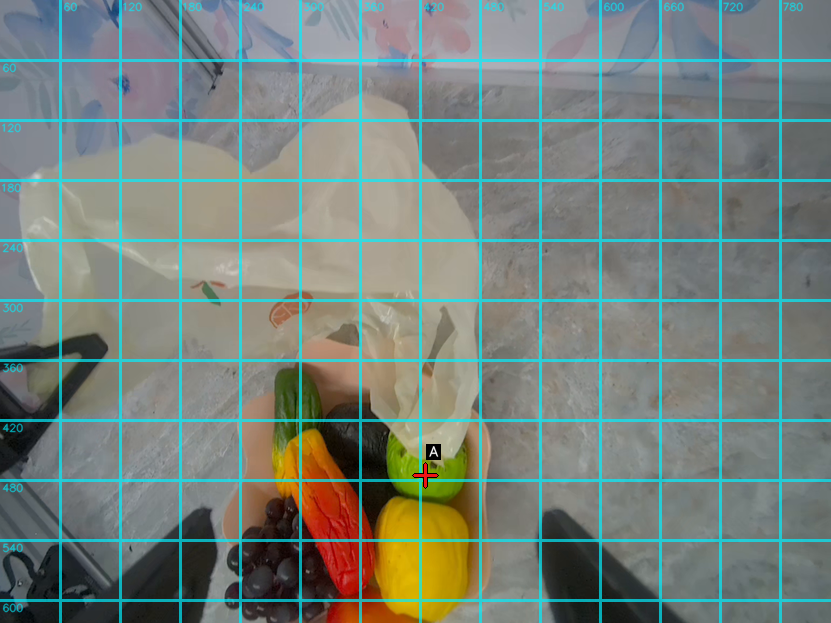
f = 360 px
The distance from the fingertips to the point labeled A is 18.8 centimetres.
